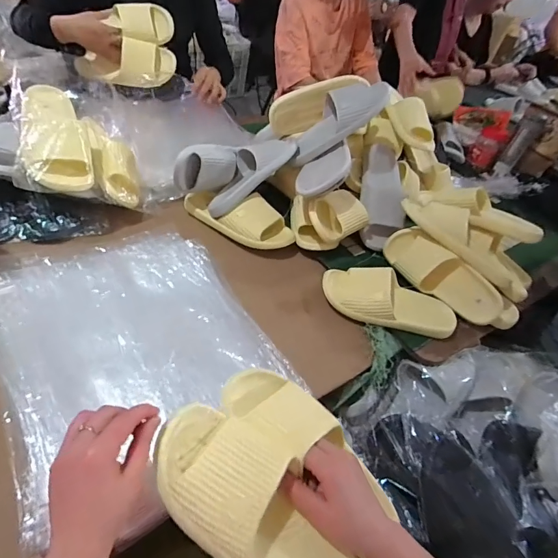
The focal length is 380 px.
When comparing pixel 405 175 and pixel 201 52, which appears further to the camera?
pixel 201 52

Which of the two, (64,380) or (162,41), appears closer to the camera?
(64,380)

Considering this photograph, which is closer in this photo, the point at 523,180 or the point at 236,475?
the point at 236,475

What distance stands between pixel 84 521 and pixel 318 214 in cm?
65.3

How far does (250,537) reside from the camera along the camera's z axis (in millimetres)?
351

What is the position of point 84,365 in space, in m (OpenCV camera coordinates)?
(-0.264, 0.117, 0.513)

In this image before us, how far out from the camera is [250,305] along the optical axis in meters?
0.714

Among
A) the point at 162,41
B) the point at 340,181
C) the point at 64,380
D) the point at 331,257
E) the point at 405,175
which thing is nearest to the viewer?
the point at 64,380

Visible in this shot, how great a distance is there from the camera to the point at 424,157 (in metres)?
1.095

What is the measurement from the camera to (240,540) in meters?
0.352

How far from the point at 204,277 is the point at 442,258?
486 mm

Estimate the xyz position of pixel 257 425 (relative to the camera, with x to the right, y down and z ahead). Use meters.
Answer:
(-0.024, 0.164, 0.423)

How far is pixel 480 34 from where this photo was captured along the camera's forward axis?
2137 millimetres

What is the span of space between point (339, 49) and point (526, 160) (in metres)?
0.881

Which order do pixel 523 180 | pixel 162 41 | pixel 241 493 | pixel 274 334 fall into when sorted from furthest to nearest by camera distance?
pixel 523 180 → pixel 162 41 → pixel 274 334 → pixel 241 493

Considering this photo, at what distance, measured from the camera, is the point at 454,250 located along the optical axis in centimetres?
76.2

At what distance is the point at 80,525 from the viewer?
1.042ft

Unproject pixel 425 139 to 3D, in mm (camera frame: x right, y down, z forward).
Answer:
(379, -363, 979)

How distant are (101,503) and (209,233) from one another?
55.6cm

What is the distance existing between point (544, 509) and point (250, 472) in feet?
1.383

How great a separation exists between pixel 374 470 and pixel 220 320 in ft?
1.121

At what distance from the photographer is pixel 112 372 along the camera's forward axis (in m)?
0.518

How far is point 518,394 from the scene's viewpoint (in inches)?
25.90
